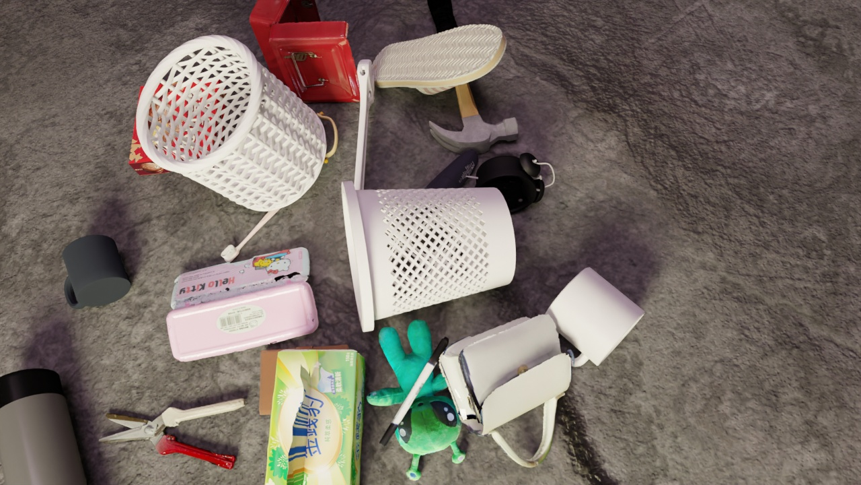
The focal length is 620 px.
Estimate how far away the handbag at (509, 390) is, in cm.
75.5
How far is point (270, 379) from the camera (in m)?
0.826
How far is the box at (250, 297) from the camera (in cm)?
86.1
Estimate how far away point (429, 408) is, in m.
0.751
